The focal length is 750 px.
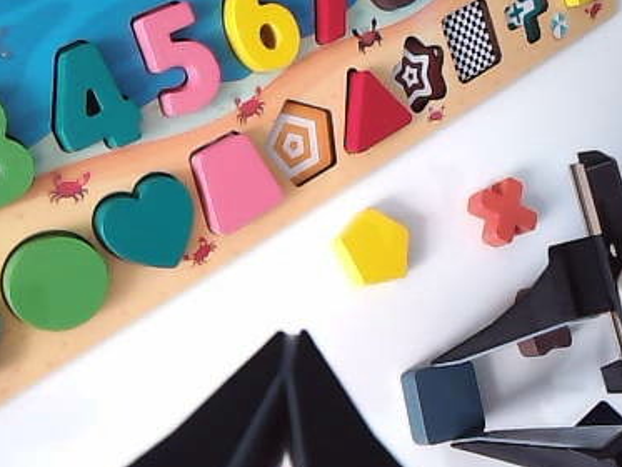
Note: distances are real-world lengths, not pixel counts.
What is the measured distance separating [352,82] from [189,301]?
0.392 feet

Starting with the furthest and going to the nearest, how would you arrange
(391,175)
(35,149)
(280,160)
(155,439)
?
1. (391,175)
2. (280,160)
3. (155,439)
4. (35,149)

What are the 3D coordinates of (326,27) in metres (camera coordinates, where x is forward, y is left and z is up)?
(0.319, -0.006, 0.087)

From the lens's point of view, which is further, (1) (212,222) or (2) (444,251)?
(2) (444,251)

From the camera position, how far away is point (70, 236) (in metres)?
0.268

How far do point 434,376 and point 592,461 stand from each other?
79 mm

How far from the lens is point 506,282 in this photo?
37.4 cm

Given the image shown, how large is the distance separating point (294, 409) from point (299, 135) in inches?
8.74

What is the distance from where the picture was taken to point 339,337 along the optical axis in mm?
329

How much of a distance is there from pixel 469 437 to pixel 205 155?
164 mm

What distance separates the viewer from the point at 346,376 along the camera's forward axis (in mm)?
327

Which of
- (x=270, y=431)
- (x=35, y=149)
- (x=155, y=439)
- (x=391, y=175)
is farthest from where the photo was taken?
(x=391, y=175)

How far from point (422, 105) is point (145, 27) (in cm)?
14.2

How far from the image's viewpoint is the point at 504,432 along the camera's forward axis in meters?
0.316

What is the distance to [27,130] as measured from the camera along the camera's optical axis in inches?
10.32

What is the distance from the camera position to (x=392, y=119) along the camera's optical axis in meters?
0.341

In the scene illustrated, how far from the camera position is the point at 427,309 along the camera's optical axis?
1.153 ft

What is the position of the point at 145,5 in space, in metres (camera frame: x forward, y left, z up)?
(0.280, 0.061, 0.084)

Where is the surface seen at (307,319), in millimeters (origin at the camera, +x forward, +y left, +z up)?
(325, 1, -37)

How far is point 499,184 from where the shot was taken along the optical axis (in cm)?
37.5

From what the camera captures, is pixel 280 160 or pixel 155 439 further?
pixel 280 160

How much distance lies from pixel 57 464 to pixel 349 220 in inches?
6.12

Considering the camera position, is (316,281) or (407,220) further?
(407,220)
